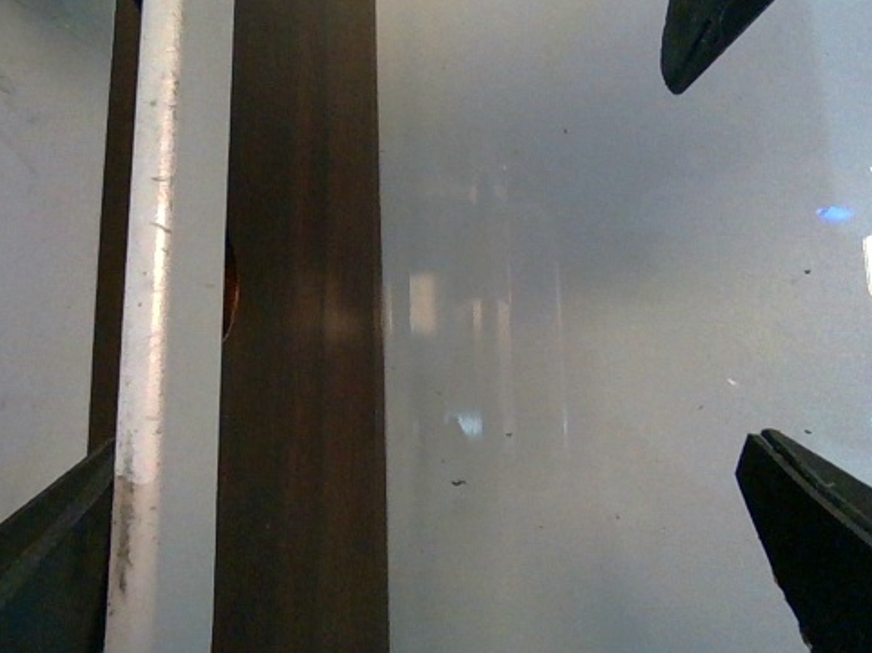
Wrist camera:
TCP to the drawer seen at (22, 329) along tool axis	0.008m
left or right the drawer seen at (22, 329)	left
